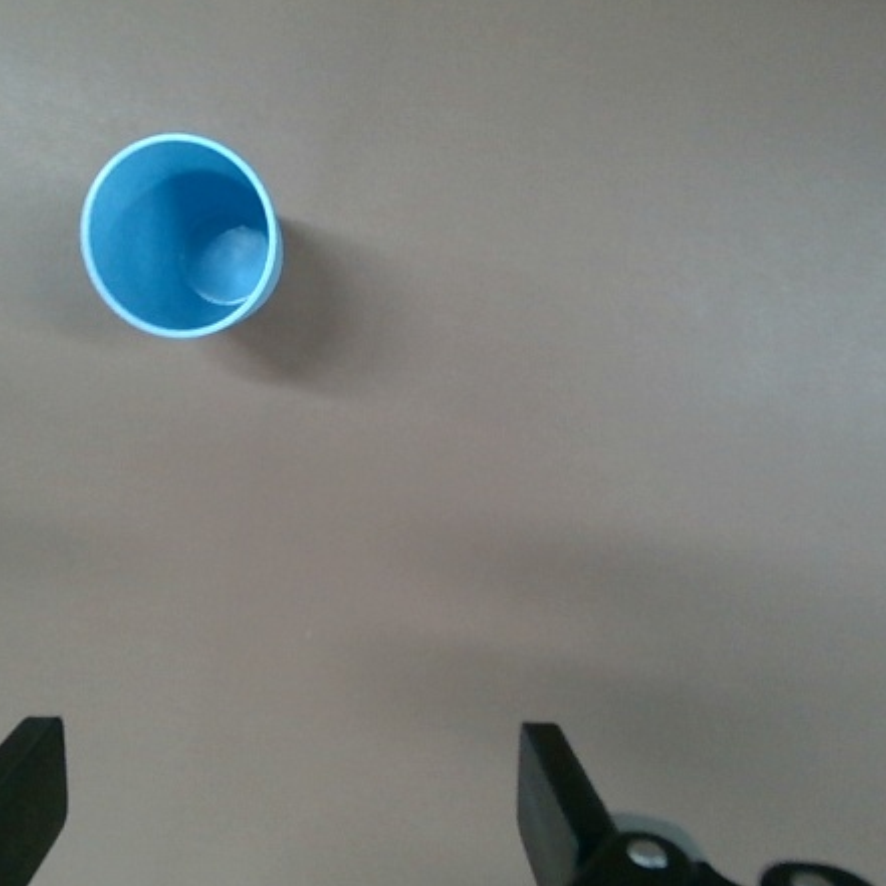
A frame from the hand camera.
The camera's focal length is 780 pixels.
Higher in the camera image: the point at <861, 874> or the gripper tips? the gripper tips
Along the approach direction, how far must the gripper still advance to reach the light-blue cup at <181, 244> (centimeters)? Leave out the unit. 26.2
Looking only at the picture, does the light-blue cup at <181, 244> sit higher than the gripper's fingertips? yes
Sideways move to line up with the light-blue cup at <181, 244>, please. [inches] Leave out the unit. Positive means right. -3.0
